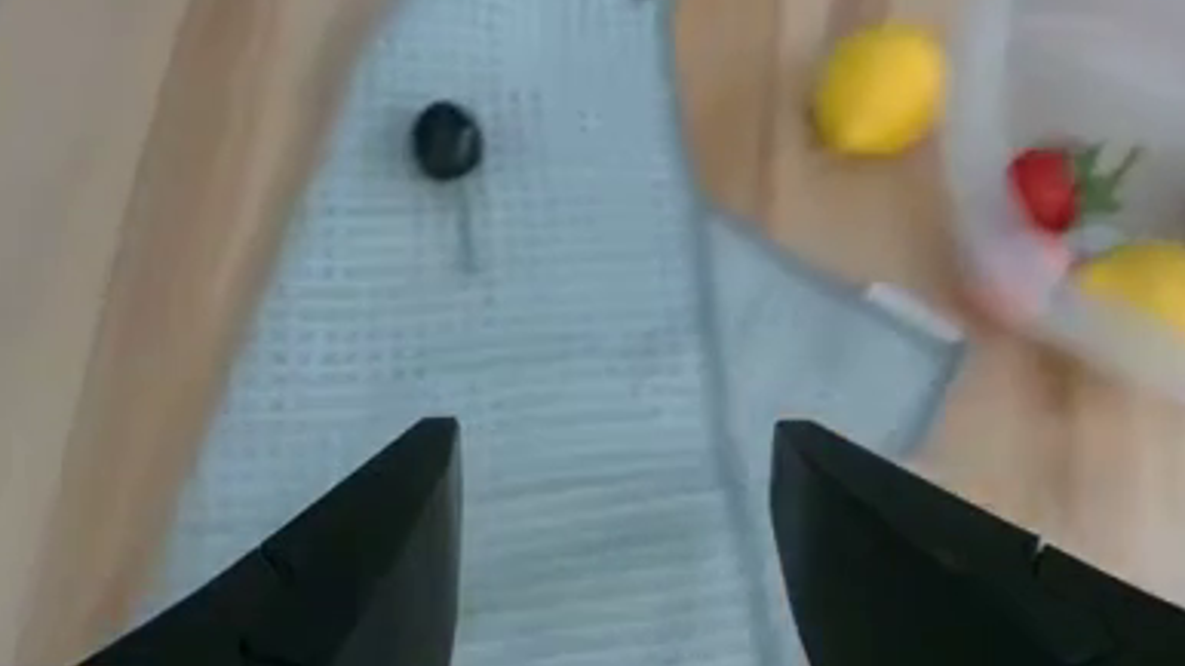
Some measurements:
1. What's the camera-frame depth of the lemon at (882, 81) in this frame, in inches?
12.9
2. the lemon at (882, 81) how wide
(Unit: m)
0.041
